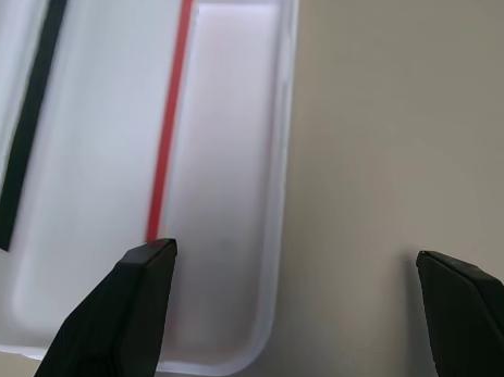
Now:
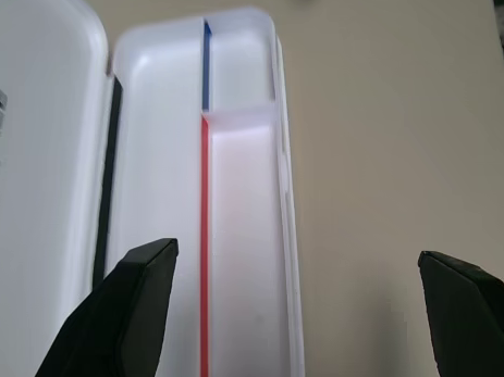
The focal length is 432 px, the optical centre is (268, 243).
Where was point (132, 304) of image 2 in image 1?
on the gripper
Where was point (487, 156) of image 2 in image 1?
out of view
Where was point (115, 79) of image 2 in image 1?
out of view
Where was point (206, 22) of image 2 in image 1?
out of view
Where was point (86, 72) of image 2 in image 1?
out of view
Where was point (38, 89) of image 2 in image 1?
out of view
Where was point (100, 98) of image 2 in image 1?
out of view
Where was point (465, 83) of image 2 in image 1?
out of view
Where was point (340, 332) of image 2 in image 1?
out of view
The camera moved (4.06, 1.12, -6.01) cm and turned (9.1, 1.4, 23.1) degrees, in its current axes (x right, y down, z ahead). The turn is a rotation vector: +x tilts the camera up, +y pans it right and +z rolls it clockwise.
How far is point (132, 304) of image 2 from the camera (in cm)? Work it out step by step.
Match in image 1: it moves with the camera, so can't triangulate
Estimated depth ≈ 8.8 cm
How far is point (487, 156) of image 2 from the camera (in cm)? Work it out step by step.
Match in image 1: out of view, so can't triangulate
Estimated depth ≈ 18.3 cm
